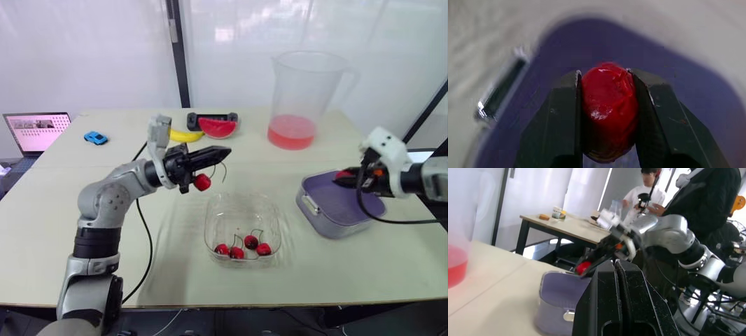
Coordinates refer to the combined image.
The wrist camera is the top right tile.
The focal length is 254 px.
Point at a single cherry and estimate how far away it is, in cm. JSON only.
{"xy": [608, 109], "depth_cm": 7.4}
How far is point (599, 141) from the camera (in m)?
0.077
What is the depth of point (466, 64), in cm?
22.2
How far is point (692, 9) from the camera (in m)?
0.275
